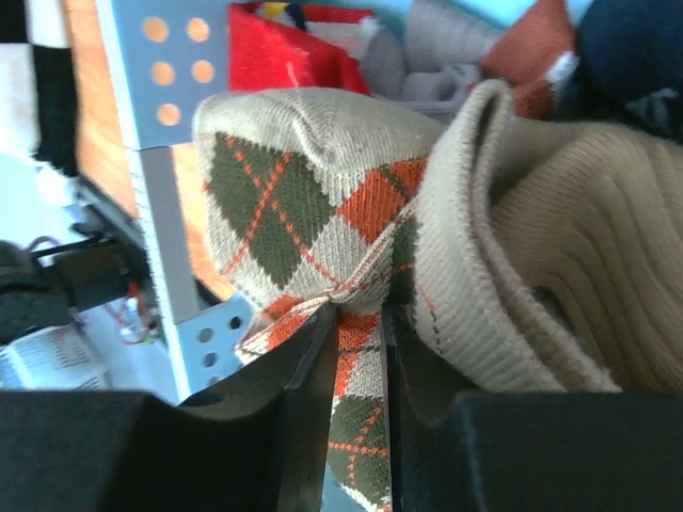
How far is point (515, 73) from me, looking through this camera?
Options: 81 millimetres | 118 millimetres
Answer: 118 millimetres
Give the depth of the argyle sock at pixel (282, 203) relative to the camera.
Options: 120 millimetres | 212 millimetres | 68 millimetres
Answer: 120 millimetres
need distance point (107, 334) to the argyle sock at pixel (282, 203)
Options: 1549 millimetres | 322 millimetres | 707 millimetres
Answer: 707 millimetres
What is the distance between the camera and point (134, 454)?
Options: 21 millimetres | 40 millimetres | 79 millimetres | 153 millimetres
Answer: 40 millimetres
Which is farther away in this picture, point (79, 79) or point (329, 111)?
Options: point (79, 79) | point (329, 111)
Answer: point (79, 79)
Point (514, 363) closer than 53 millimetres to the lens?
Options: No | Yes
Answer: No
Depth reading at point (165, 293)?
Options: 207 millimetres | 119 millimetres
Answer: 207 millimetres
How far does point (515, 73) sit from point (134, 454)?
Options: 173 millimetres | 120 millimetres
Answer: 120 millimetres
